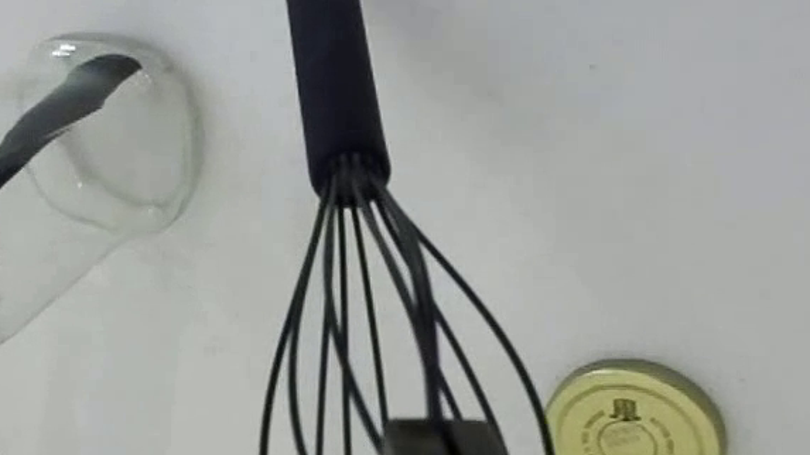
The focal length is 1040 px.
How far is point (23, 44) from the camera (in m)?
0.46
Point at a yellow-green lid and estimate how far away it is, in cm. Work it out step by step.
Pixel: (635, 418)
Opposite edges: (554, 438), (724, 438)
Size in the image = 724 - 554 = 170 px
Actual size ≈ 6.2 cm
Depth = focal length * actual size / size in the image = 1040 * 6.2 / 170 = 37.9 cm
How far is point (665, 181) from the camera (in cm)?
35.6
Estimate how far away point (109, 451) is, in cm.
57.9
